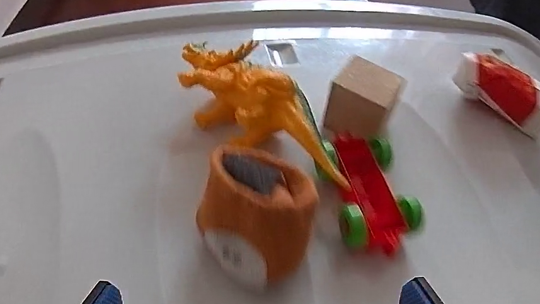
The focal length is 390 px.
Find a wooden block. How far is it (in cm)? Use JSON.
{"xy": [362, 93], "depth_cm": 19.7}
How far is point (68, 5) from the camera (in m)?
1.089
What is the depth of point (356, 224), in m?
0.165
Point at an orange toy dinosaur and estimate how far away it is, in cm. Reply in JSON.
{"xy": [247, 93], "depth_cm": 19.1}
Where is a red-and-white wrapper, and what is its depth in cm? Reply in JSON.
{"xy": [502, 87], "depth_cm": 22.7}
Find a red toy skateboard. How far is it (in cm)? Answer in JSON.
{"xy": [370, 193], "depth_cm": 17.9}
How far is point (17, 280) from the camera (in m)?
0.152
